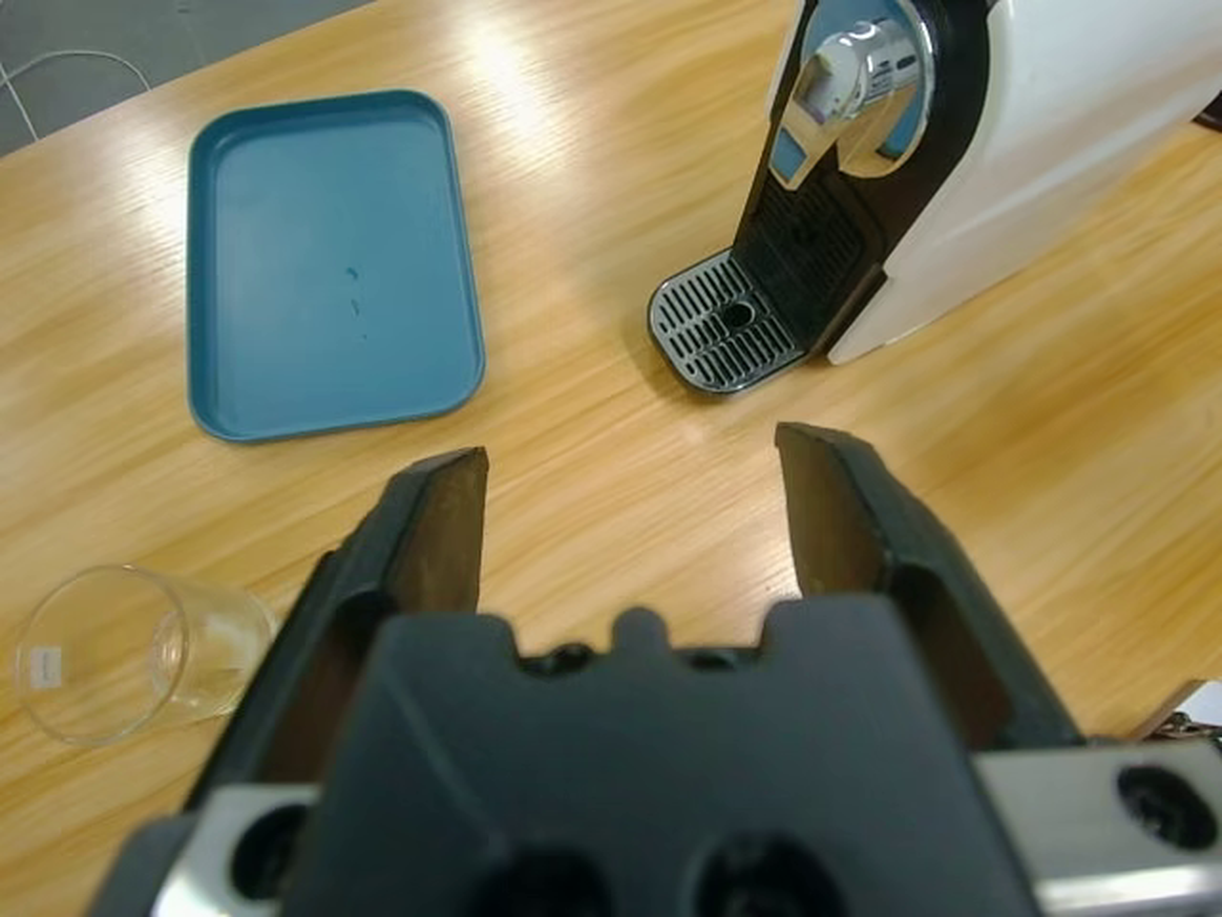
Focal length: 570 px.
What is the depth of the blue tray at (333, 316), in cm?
34.2
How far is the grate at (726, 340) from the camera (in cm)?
34.5
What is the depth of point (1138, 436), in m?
0.356
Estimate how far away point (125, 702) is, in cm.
29.3
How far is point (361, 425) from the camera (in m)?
0.330
